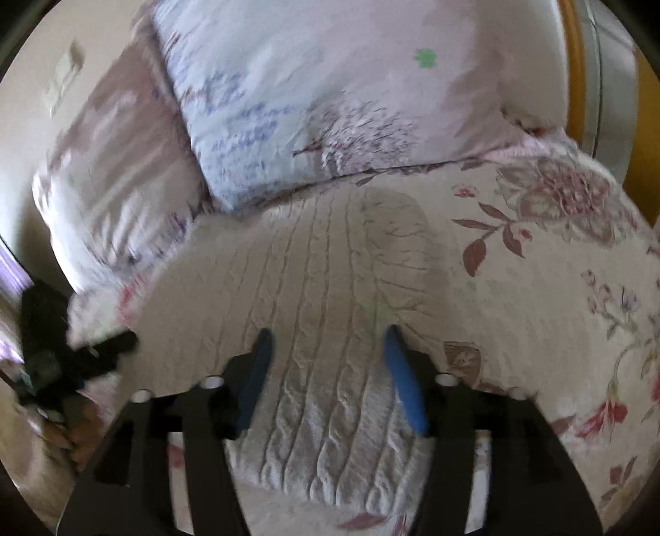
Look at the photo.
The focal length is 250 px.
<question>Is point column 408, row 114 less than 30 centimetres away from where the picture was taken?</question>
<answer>yes</answer>
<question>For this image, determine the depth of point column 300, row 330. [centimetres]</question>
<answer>14.1 centimetres</answer>
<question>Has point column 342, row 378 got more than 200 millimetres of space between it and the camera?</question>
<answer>no</answer>
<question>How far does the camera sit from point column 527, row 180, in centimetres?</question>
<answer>20.9 centimetres</answer>
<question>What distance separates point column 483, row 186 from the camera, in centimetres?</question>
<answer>22.2 centimetres</answer>
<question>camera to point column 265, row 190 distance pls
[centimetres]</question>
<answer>30.1 centimetres</answer>
